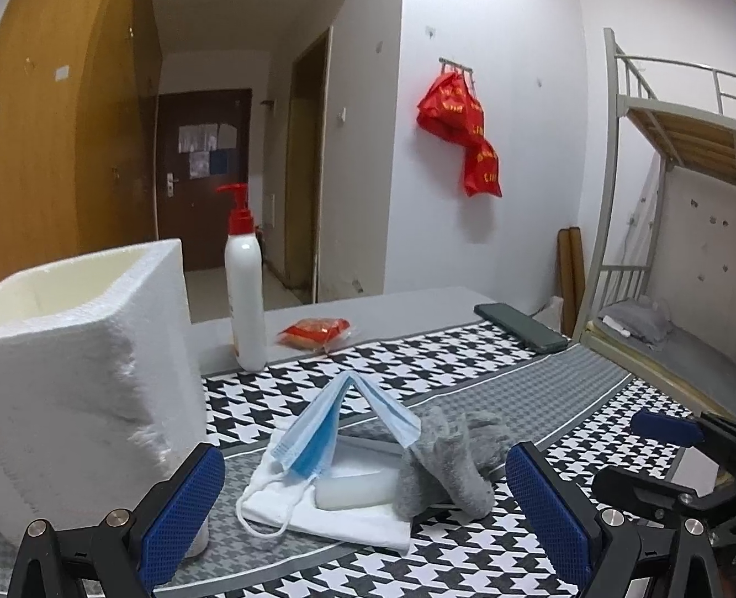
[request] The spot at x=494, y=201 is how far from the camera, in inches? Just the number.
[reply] 65
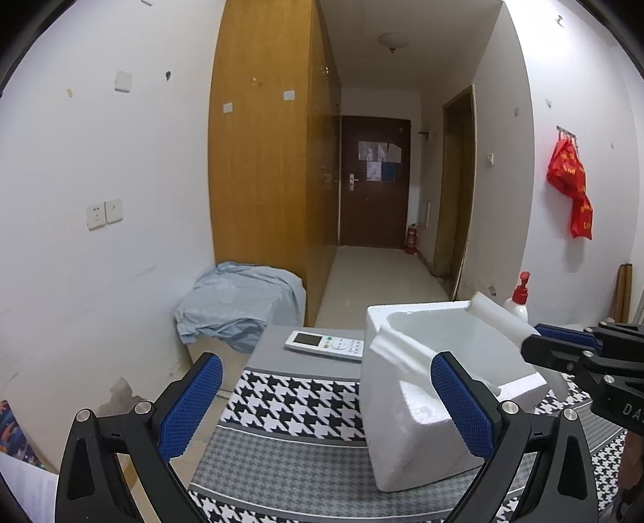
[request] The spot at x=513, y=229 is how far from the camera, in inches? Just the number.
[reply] 48
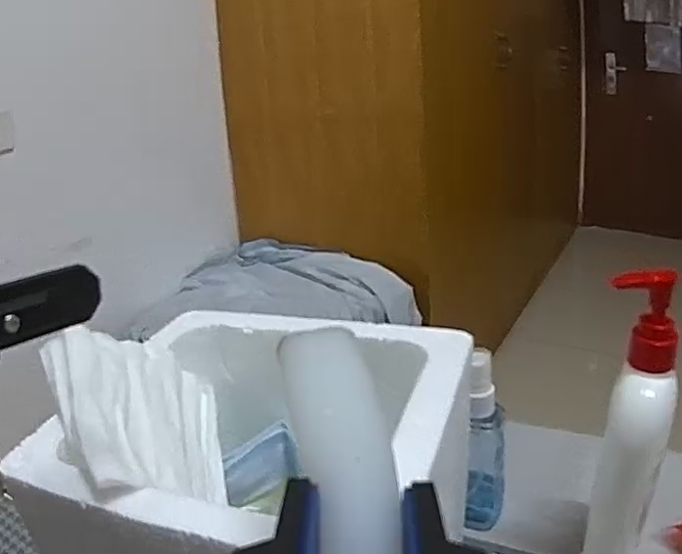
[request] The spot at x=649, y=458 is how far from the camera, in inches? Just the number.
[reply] 11
